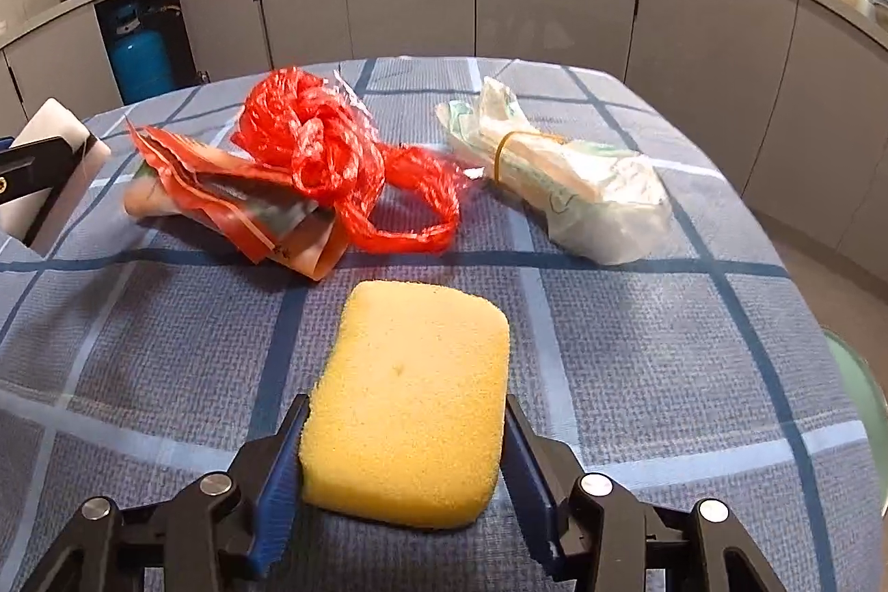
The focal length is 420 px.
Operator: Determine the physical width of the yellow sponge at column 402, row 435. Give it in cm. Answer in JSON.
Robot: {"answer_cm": 5.0}
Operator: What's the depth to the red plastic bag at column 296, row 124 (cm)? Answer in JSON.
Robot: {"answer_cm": 17.7}
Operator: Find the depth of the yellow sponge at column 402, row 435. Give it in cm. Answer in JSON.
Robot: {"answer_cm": 10.0}
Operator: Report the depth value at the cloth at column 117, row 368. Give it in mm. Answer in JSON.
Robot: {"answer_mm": 158}
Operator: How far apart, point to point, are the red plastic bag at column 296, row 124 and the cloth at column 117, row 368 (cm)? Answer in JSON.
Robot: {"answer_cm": 13.8}
